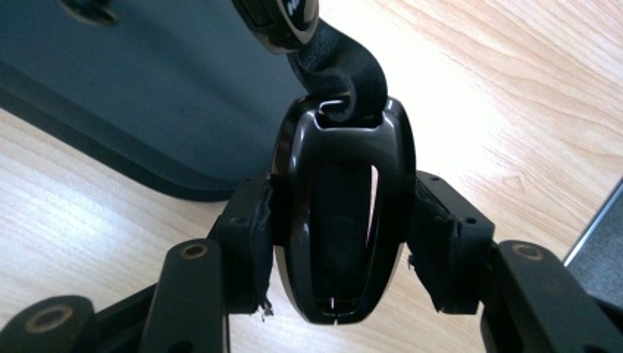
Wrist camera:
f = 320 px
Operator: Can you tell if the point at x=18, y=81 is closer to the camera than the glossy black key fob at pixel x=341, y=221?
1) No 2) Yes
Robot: 1
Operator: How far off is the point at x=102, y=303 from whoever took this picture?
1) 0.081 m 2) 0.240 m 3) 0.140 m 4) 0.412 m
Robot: 2
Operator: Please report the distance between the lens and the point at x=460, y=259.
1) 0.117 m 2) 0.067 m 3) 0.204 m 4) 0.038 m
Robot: 2
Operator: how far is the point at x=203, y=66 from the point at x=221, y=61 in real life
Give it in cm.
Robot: 1.3 cm
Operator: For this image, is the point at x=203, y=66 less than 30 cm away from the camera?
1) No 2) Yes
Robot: 2
